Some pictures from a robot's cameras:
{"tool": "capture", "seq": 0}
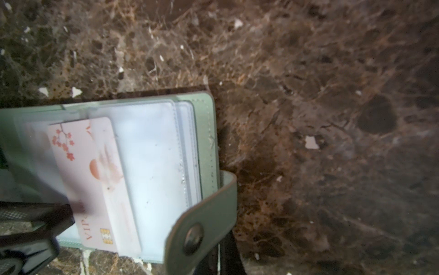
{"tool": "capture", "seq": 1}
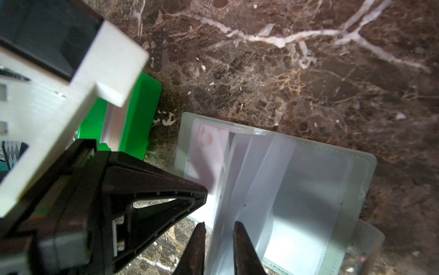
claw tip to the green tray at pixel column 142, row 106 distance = 14cm.
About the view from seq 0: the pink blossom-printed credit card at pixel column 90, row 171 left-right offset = 8cm left.
